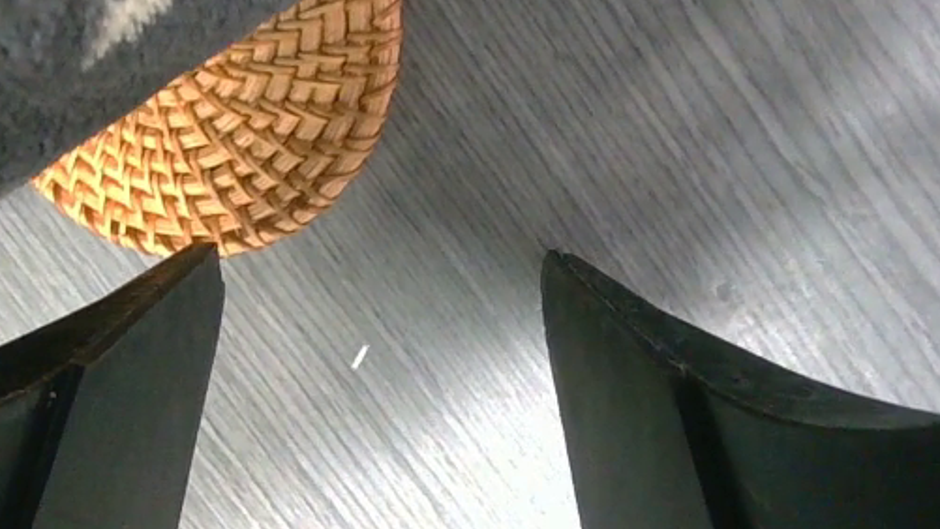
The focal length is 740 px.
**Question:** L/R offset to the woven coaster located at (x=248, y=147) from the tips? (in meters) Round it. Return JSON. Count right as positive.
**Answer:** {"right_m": -0.03}

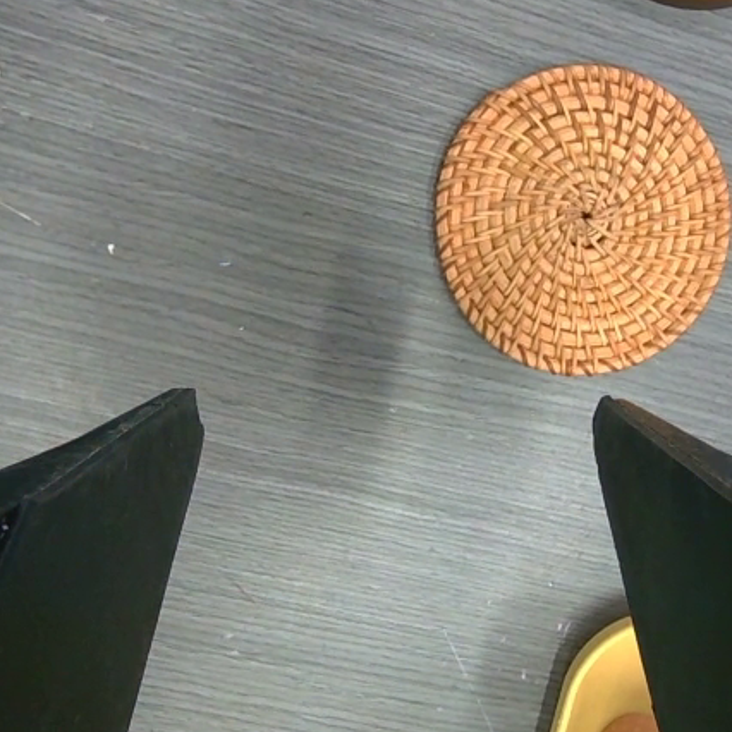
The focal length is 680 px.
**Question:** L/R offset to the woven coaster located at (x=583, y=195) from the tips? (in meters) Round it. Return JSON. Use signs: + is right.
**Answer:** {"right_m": 0.06}

